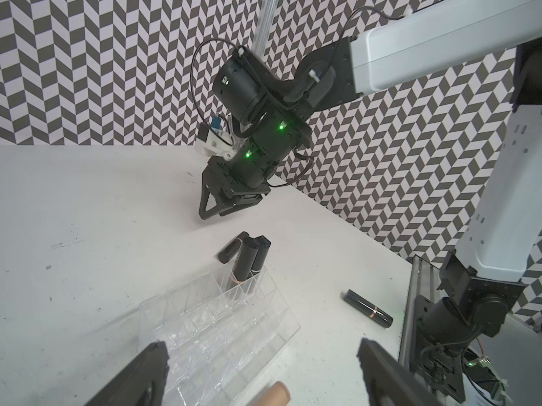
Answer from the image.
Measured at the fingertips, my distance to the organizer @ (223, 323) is 21cm.
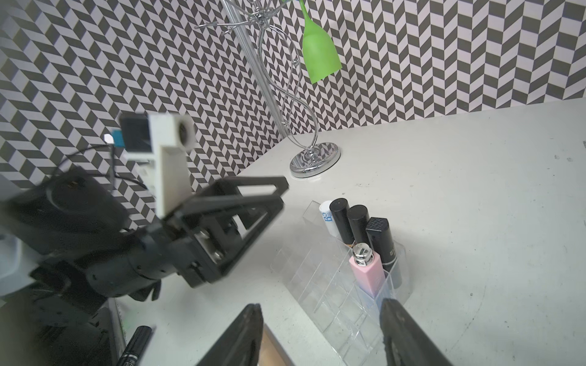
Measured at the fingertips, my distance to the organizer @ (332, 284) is 18cm.
